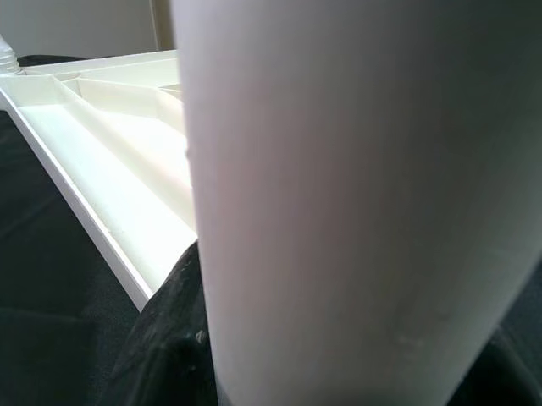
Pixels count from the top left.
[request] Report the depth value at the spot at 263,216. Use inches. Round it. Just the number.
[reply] 2
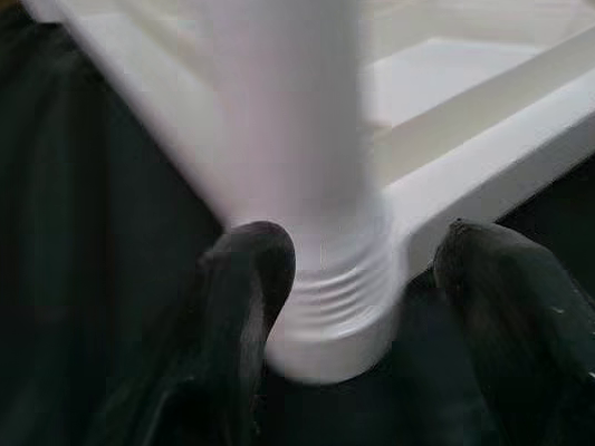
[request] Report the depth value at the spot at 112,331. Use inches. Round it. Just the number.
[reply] 7
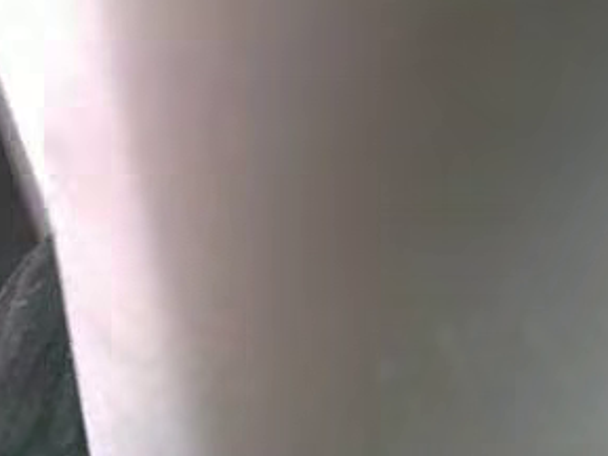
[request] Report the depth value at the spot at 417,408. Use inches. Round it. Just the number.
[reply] 2
